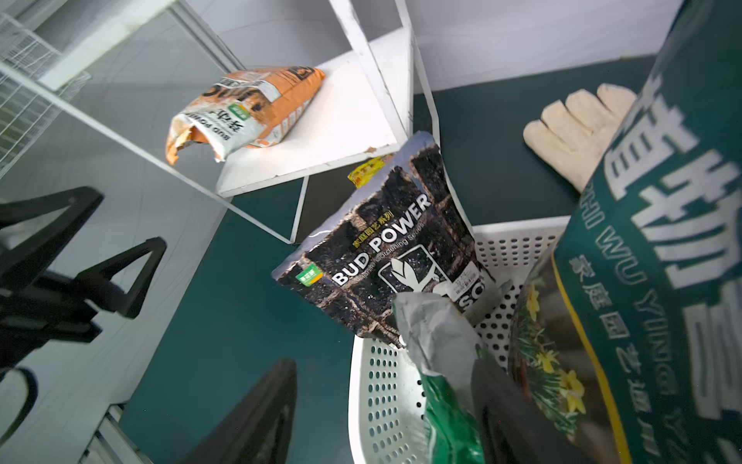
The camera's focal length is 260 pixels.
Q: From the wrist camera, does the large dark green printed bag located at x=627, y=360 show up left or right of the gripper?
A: right
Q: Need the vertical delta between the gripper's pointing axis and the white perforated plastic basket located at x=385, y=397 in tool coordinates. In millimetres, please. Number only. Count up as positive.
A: -210
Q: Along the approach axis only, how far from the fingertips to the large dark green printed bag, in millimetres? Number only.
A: 16
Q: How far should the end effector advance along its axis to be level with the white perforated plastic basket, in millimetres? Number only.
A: 124
